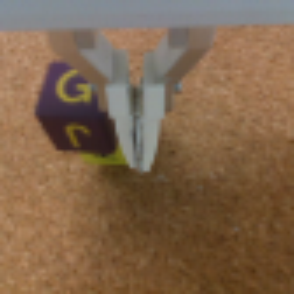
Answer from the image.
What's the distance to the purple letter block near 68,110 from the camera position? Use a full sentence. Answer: In this image, the depth of the purple letter block near 68,110 is roughly 176 millimeters.
